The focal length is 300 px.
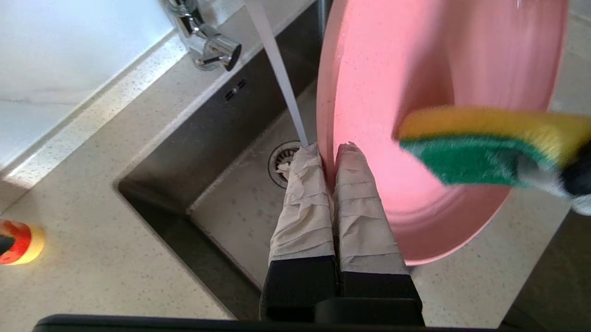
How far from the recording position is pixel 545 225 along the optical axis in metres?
0.359

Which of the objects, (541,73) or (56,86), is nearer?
(541,73)

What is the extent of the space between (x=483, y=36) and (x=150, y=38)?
0.434 meters

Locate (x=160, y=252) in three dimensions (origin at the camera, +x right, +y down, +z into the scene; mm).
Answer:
(-174, 110, 380)

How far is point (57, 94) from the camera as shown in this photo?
0.398 m

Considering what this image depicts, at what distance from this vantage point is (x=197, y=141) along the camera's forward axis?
0.510 meters

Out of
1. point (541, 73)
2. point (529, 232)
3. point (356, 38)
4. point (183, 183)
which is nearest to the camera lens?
point (356, 38)

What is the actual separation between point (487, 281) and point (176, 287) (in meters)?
0.371

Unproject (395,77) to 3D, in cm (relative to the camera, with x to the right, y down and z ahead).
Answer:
(5.7, -5.1, 16.9)

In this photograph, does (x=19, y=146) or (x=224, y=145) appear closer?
(x=19, y=146)

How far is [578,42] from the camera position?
44.1cm

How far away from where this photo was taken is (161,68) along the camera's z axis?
1.568 feet

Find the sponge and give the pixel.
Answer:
[479, 142]

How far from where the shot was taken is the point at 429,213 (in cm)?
21.6

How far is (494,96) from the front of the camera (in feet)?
0.745

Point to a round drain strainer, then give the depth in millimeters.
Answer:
[281,159], 624 millimeters

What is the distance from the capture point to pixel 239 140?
0.597 m

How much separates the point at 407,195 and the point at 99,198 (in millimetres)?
407

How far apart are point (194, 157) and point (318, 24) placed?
35.2 cm
